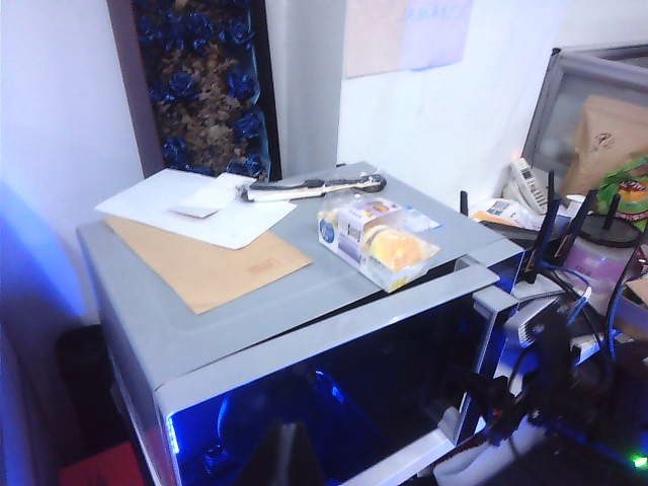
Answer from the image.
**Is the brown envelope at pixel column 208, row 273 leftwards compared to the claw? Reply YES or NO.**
YES

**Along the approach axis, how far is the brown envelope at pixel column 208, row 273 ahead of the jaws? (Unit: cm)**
Looks like 34.0 cm.

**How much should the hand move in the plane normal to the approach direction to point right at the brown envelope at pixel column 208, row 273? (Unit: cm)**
The gripper should go 12.5 cm left and 18.1 cm down.

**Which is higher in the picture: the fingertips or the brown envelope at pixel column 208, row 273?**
In the picture, the brown envelope at pixel column 208, row 273 appears higher than the fingertips.

